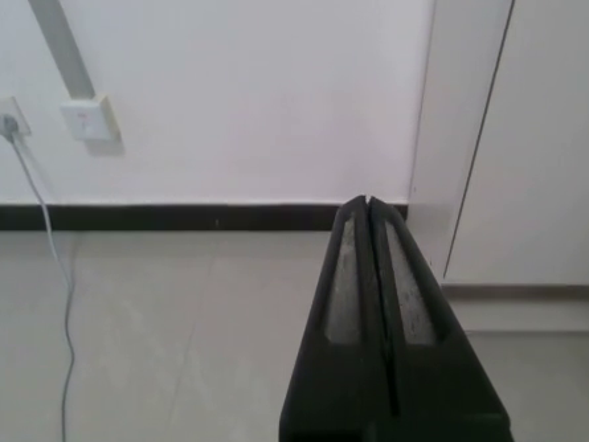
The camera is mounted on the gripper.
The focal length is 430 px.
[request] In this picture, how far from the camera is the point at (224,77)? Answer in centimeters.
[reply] I'd estimate 66.9 centimeters.
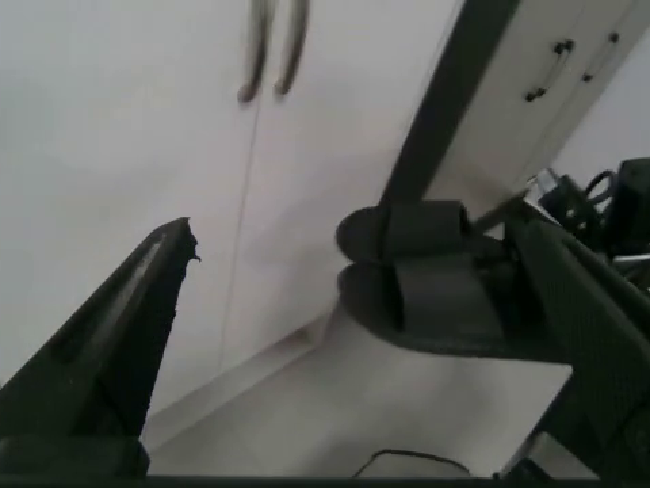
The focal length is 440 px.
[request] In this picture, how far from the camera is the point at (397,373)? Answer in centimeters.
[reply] I'd estimate 92.3 centimeters.
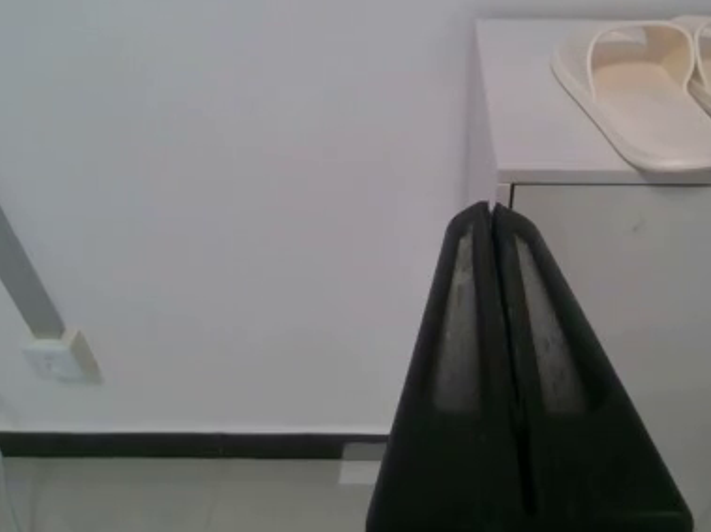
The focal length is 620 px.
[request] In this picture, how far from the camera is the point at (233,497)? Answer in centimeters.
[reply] I'd estimate 96.8 centimeters.
